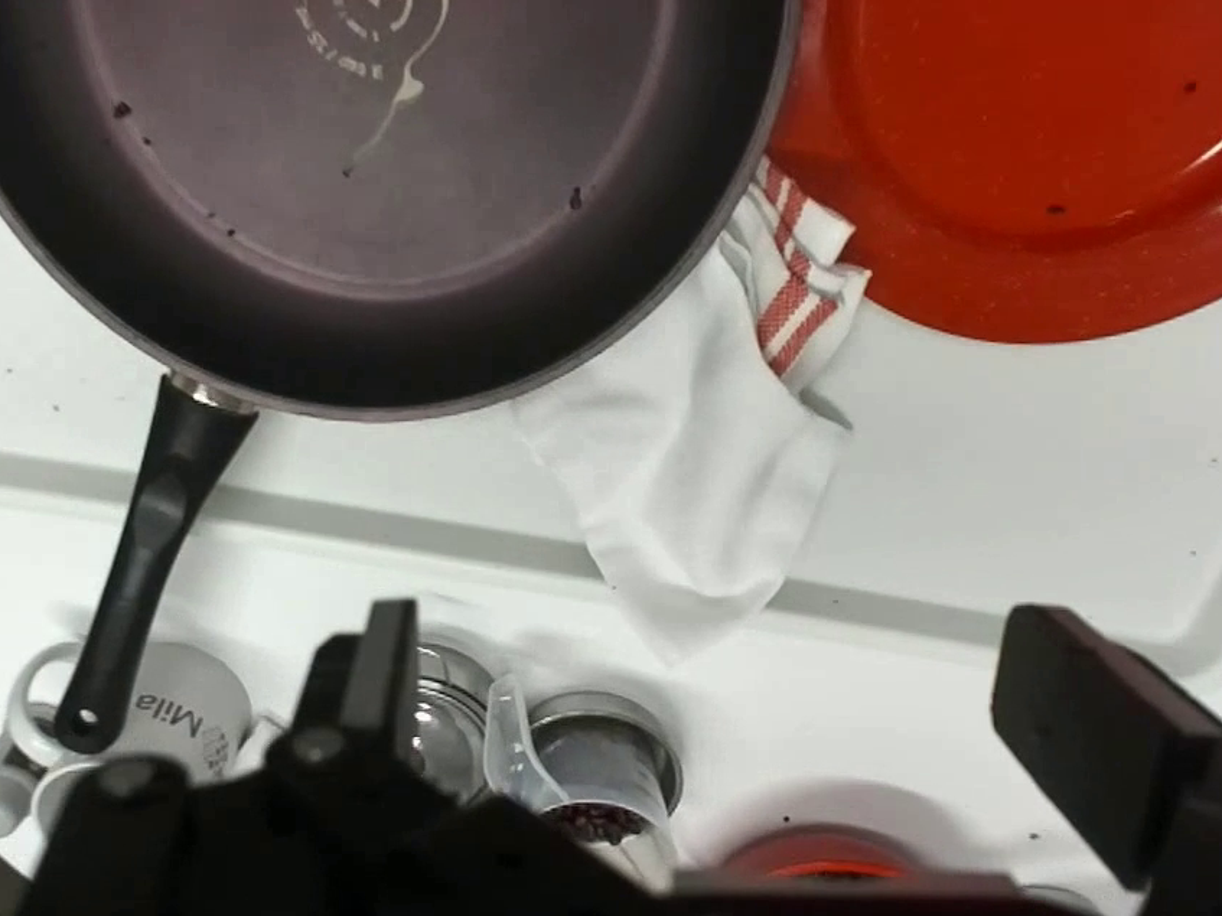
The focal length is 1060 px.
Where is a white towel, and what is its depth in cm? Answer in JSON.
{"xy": [673, 434], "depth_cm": 46.9}
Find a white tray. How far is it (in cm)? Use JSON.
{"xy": [1102, 478], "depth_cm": 48.7}
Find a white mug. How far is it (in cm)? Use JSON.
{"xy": [192, 708], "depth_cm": 54.6}
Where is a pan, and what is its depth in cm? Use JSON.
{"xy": [371, 199], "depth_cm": 45.1}
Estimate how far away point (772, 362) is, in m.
0.413
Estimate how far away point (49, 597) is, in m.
0.574
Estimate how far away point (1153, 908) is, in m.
0.087
